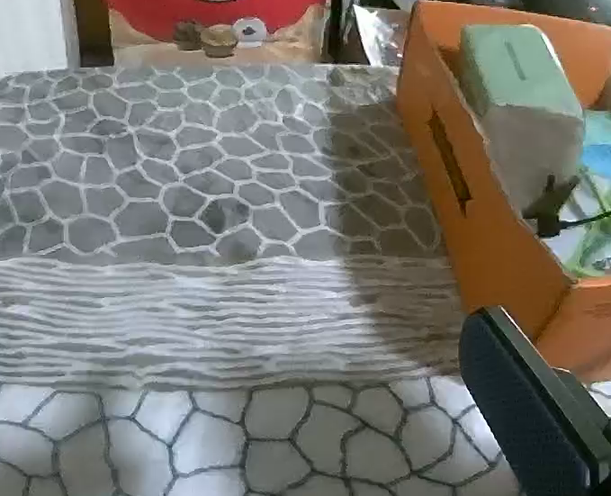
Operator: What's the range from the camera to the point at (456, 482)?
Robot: ~24.7 cm
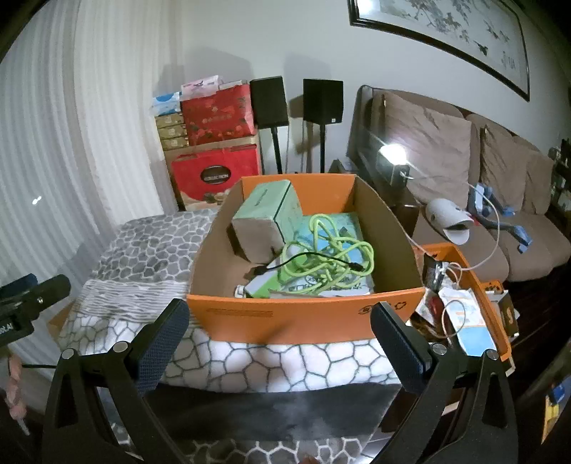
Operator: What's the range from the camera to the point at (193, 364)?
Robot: ~21.9 cm
